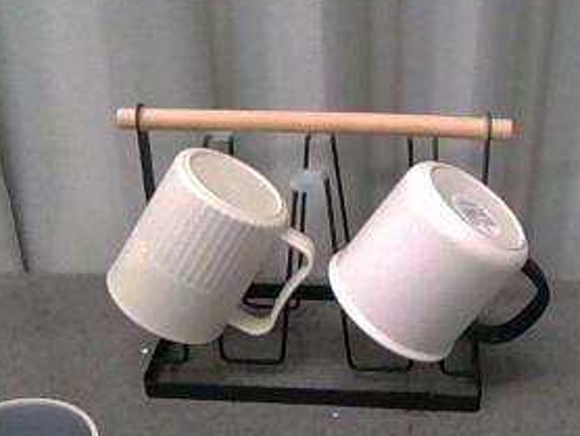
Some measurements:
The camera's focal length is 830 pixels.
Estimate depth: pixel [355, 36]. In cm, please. Approx. 64.5cm.
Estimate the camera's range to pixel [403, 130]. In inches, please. Approx. 20.4in.
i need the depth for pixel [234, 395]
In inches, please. Approx. 21.8in.
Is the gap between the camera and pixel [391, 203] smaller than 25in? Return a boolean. True
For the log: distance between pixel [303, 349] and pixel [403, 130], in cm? Approx. 18.1cm.
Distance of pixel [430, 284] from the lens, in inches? Approx. 18.2in.
